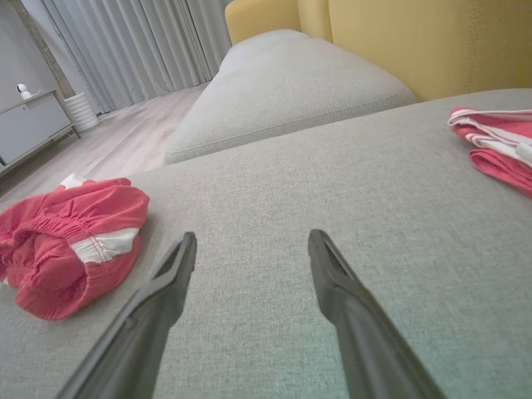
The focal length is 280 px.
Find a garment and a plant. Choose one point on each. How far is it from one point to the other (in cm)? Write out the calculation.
Garment: pixel (58, 247), depth ≈ 20.7 cm
Plant: pixel (60, 77), depth ≈ 290.9 cm
Gap in the image plane ≈ 240.6 cm
Depth gap = 290.9 − 20.7 = 270.2 cm
Distance = √(gap in the image plane² + depth gap²) = √(240.6² + 270.2²) = 361.8 cm
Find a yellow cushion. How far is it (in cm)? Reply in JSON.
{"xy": [317, 8], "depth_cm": 139.9}
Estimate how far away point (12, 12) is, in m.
2.60
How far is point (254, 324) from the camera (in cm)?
16.9
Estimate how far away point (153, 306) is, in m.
0.07
